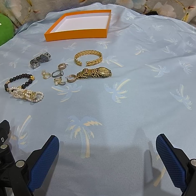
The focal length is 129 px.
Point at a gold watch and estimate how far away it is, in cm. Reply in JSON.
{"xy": [94, 73], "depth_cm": 20.8}
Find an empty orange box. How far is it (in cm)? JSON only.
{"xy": [76, 35], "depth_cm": 34.5}
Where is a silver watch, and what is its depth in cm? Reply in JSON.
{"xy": [40, 59], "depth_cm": 25.1}
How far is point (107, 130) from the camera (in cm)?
14.6
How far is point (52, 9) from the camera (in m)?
0.479
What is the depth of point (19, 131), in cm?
14.1
